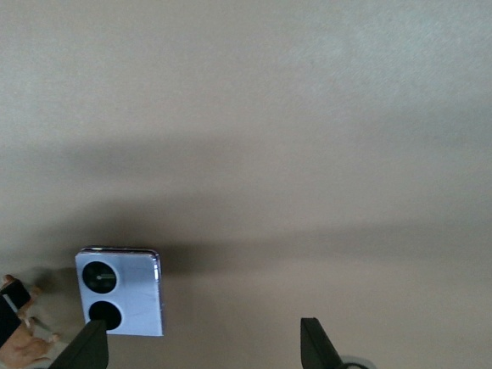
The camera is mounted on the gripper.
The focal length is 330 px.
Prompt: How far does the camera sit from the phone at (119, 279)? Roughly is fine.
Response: It's roughly 11 inches from the lens.

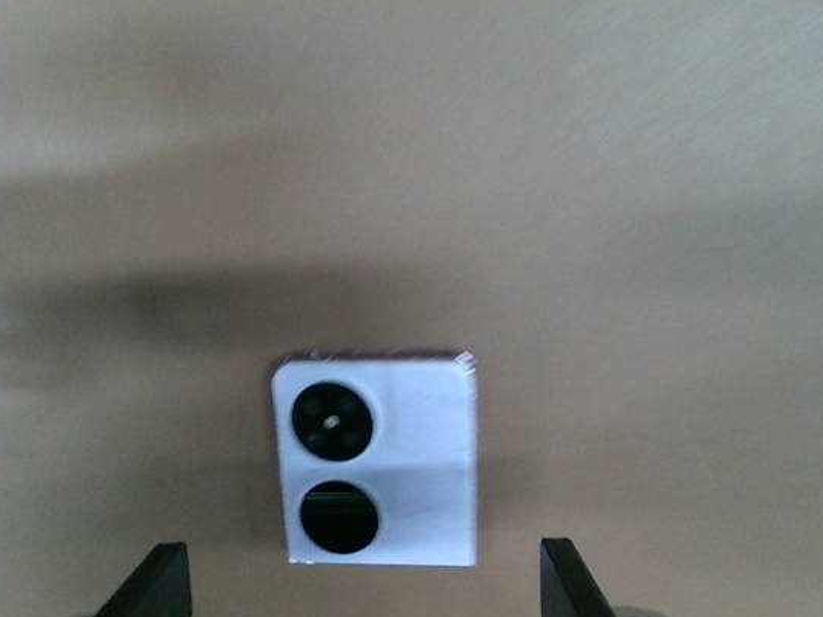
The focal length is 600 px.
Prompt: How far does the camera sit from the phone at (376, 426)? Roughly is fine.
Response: It's roughly 8 inches from the lens.

